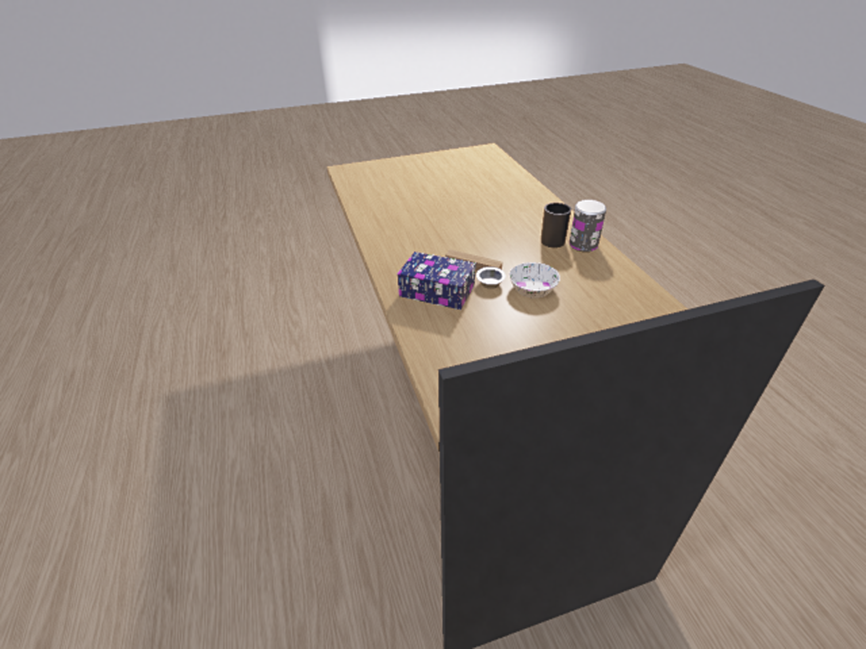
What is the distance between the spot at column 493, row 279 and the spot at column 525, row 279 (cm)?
7.6

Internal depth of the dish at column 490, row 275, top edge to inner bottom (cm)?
1.7

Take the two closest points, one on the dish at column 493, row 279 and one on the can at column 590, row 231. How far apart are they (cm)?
23.3

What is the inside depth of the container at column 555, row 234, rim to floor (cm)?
9.2

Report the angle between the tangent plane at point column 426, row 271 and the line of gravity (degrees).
89

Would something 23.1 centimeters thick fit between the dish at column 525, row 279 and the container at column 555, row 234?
No

